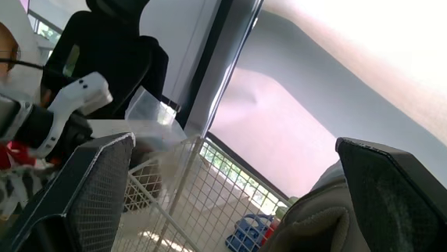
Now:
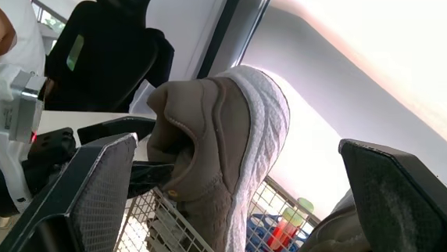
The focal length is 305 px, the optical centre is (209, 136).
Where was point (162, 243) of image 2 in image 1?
moved
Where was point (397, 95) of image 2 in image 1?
[387, 95]
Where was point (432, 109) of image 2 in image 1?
[422, 107]
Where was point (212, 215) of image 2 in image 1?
moved
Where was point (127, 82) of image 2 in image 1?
[123, 89]
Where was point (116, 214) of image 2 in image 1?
on the gripper
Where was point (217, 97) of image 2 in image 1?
moved
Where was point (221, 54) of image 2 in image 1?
[215, 59]
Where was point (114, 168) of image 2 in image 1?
on the gripper
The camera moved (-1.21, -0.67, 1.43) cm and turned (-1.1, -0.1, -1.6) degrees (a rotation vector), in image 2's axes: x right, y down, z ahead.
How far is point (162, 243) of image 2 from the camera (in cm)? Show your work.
Match in image 1: it moved, so can't triangulate
Depth by eye ≈ 30.1 cm
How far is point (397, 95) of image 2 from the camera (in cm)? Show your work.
Match in image 1: (387, 95)
Lens distortion: small
With the camera's turn undone = (387, 95) rotated by (1.1, 0.1, 1.6) degrees = (389, 94)
Disparity in x = 389 − 397 = -8 px, too small to triangulate
Depth by eye ≈ 83.8 cm
